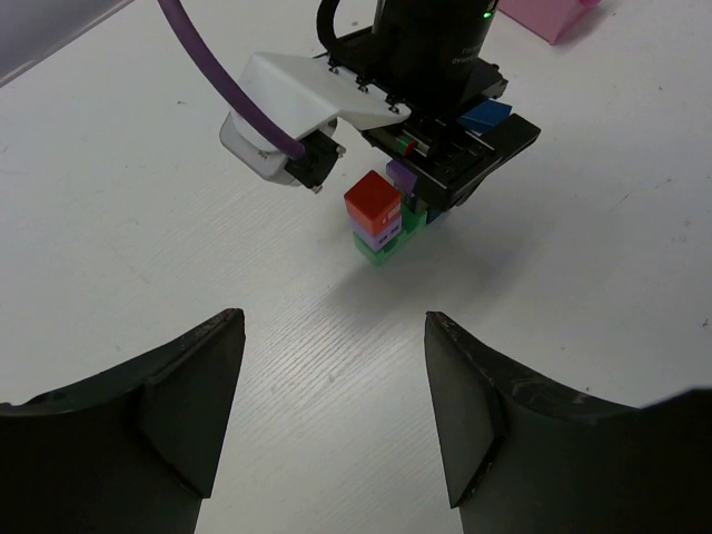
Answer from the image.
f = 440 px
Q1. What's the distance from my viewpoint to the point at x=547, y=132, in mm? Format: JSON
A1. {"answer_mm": 408}

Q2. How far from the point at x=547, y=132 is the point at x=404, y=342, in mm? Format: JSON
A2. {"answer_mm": 241}

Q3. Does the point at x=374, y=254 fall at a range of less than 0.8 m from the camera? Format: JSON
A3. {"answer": true}

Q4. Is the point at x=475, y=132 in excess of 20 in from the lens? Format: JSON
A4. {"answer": false}

